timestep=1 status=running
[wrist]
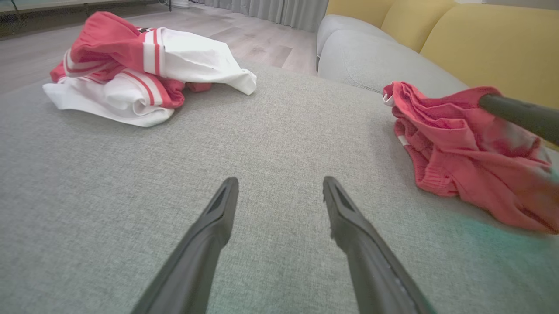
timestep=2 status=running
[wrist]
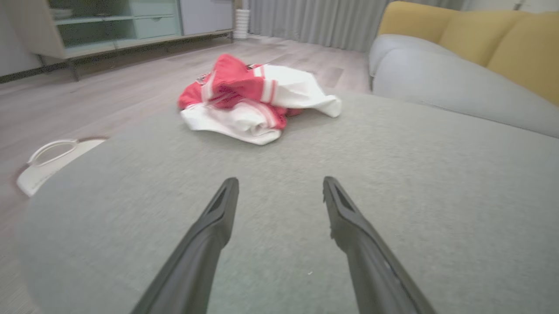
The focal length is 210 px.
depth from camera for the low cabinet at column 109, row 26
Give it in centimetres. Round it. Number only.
141
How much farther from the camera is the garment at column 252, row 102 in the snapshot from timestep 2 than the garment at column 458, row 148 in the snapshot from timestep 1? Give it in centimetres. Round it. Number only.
8
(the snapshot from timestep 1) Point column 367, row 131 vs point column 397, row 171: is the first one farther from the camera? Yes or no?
yes
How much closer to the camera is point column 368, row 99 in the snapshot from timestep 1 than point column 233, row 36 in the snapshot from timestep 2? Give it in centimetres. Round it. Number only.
250
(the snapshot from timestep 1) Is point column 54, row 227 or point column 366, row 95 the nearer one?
point column 54, row 227
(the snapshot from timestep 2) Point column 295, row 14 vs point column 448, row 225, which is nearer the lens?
point column 448, row 225
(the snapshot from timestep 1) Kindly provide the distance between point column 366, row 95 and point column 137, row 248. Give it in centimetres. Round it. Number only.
37
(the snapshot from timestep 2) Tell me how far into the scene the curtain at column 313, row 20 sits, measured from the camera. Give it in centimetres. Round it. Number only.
321
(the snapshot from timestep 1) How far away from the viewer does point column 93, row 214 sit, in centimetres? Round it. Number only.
13
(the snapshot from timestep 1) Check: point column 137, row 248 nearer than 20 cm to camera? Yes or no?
yes
